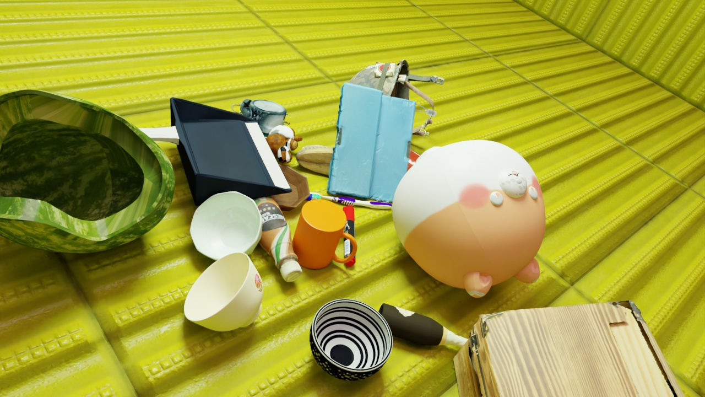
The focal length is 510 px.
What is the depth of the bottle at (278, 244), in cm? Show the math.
Edges: (263, 197), (288, 282)
Physical size across the line of sight ≈ 15.1 cm
Size in the image = √((288 − 263)² + (282 − 197)²) = 89 px
Depth = focal length × physical size ÷ size in the image = 510 × 15.1 ÷ 89 = 86.5 cm
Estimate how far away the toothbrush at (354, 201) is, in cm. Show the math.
Edges: (308, 196), (392, 207)
Physical size across the line of sight ≈ 17.1 cm
Size in the image = √((392 − 308)² + (207 − 196)²) = 85 px
Depth = focal length × physical size ÷ size in the image = 510 × 17.1 ÷ 85 = 102.6 cm
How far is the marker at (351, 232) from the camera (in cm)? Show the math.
Edges: (348, 205), (349, 267)
Physical size across the line of sight ≈ 11.6 cm
Size in the image = √((349 − 348)² + (267 − 205)²) = 62 px
Depth = focal length × physical size ÷ size in the image = 510 × 11.6 ÷ 62 = 95.4 cm
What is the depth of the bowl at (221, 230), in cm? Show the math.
Edges: (190, 225), (262, 225)
Physical size across the line of sight ≈ 11.9 cm
Size in the image = 262 − 190 = 72 px
Depth = focal length × physical size ÷ size in the image = 510 × 11.9 ÷ 72 = 84.3 cm
